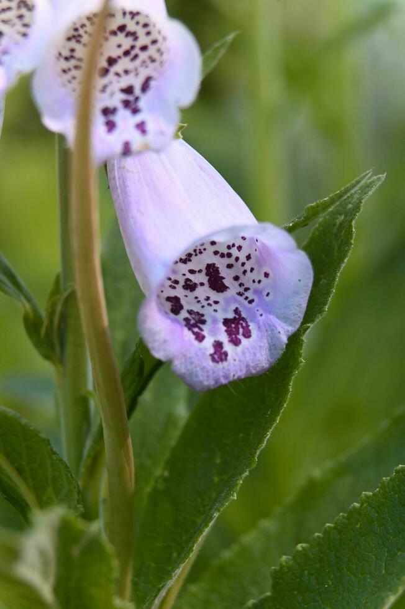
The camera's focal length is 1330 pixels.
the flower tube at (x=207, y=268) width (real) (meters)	0.028
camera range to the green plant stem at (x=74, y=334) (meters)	0.250
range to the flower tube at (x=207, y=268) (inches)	9.3
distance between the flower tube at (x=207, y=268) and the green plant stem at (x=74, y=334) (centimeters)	3.1
